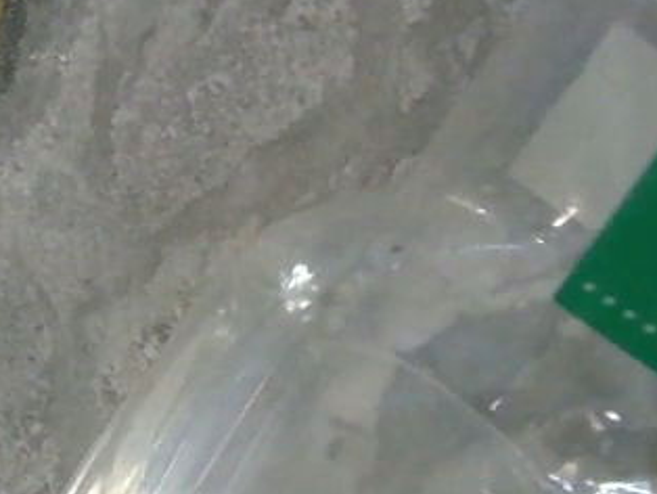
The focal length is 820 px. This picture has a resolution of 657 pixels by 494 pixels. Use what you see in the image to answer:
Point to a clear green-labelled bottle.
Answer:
[463, 474]

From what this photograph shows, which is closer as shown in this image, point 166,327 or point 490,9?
point 490,9

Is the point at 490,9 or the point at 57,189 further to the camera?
the point at 57,189

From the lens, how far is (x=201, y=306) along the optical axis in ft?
0.350

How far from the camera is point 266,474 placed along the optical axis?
0.111 meters

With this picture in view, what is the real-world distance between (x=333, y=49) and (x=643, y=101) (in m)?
0.034

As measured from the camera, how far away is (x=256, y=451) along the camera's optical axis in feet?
0.363

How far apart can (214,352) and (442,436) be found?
1.21 inches

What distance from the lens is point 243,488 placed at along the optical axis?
11.3 cm

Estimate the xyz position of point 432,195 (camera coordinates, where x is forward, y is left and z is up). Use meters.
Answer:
(0.094, -0.012, 0.006)

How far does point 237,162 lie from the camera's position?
9.9 cm

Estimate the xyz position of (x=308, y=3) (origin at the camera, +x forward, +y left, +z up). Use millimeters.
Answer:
(91, 2, 28)

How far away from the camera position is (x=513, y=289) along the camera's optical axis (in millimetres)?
94

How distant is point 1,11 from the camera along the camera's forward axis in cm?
10.2

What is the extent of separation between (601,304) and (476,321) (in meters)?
0.021

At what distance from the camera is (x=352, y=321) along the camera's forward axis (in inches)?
3.99

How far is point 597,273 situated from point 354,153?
1.20 inches

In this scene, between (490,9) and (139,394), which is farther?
(139,394)
